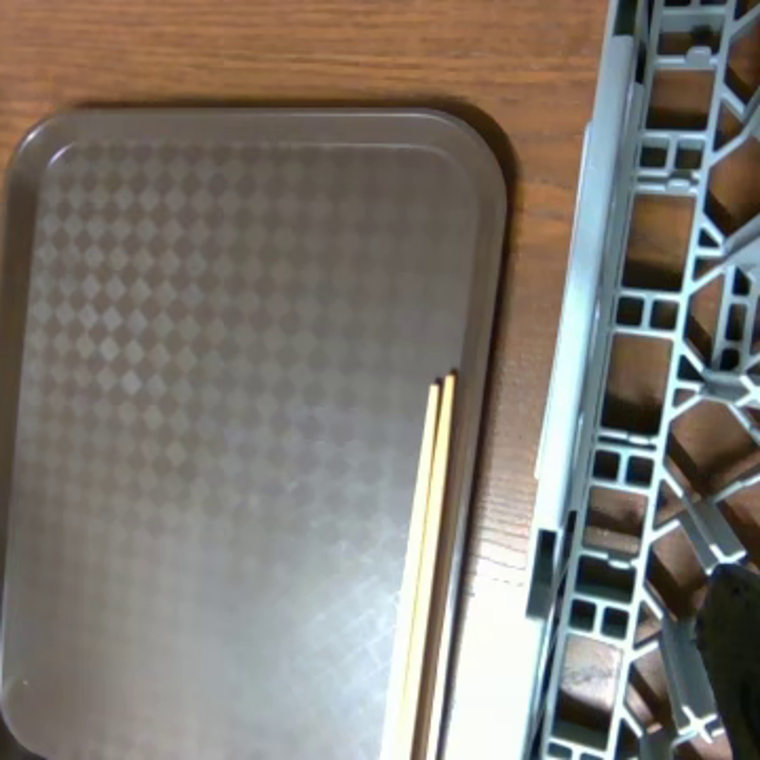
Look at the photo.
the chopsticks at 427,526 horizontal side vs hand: right
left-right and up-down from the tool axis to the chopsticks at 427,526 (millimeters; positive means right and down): 35, 134
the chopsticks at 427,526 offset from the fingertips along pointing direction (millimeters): 203
